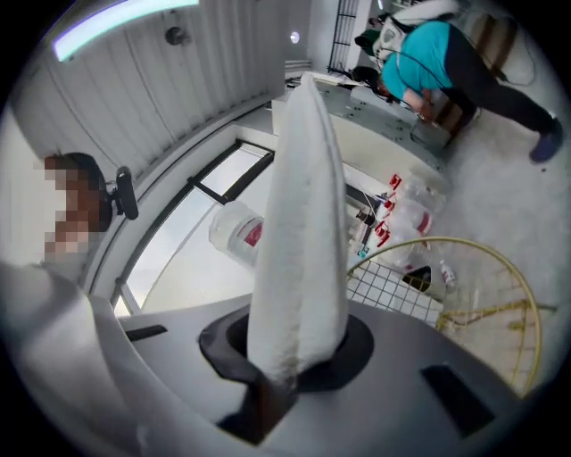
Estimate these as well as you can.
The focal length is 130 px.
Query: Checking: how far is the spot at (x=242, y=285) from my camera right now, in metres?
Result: 1.080 m or so.
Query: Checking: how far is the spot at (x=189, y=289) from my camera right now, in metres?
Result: 1.019 m or so.
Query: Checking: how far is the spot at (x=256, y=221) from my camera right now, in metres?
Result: 0.605 m or so.
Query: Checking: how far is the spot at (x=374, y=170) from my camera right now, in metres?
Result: 1.088 m or so.
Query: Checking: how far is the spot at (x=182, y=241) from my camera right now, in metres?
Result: 1.197 m or so.
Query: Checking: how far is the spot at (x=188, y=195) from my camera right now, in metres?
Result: 1.472 m or so.
